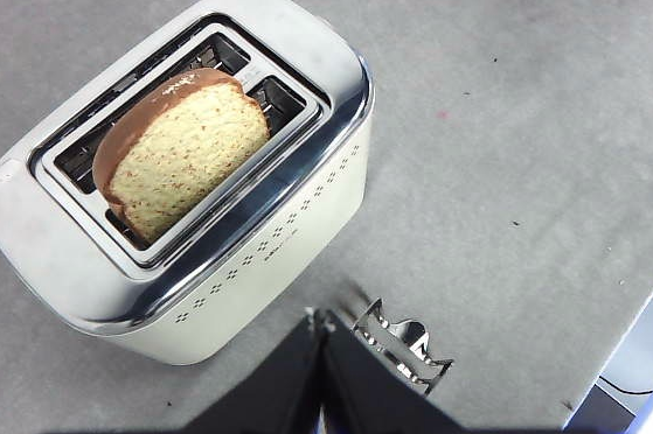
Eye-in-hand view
Query: To pick up the big boxy cream-beige toaster, how wide is it across?
Result: 9.9 inches.
